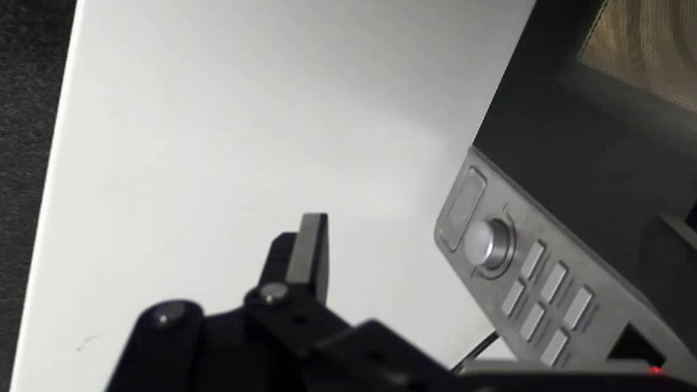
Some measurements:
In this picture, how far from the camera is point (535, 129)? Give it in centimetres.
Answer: 35.2 centimetres
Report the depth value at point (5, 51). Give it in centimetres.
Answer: 116.6 centimetres
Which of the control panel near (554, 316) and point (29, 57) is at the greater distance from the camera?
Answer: point (29, 57)
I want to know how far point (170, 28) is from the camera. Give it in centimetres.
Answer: 34.2 centimetres
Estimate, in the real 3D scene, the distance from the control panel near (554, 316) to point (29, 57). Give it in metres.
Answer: 1.210 metres
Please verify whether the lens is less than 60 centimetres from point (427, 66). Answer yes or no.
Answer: yes
